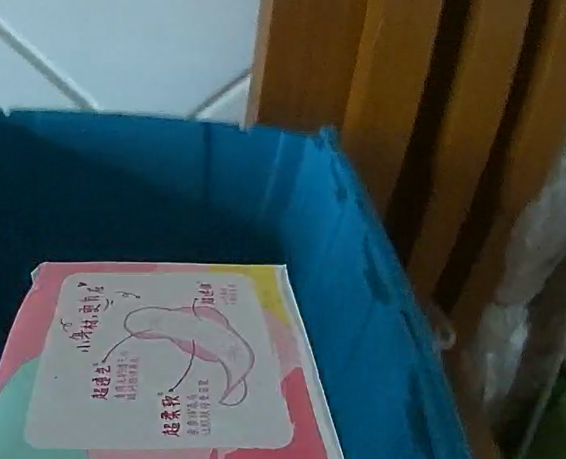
Who's closer to the camera, the surface at <197, 301> or the surface at <319, 428>? Use a full sentence.
For the surface at <197, 301> versus the surface at <319, 428>, closer to the camera is the surface at <319, 428>.
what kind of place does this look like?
indoors, by a tiled wall
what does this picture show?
a colorful printed package with chinese writing sits in a blue plastic bin, next to a wooden panel and a white wall.
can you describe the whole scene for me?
a blue open-topped container takes up much of the view, with a pink, yellow and green package inside that has a line drawing and chinese text on a white panel. behind it there's a pale tiled wall and some vertical brown wood. something clear and crinkly, like plastic, is off to the right.
In terms of distance from the camera, by what margin does the surface at <23, 6> exceed the point seen at <158, 417>? No need to be exact. Use a full sentence.
From the viewpoint, the surface at <23, 6> is farther than the point seen at <158, 417> by approximately 48cm.
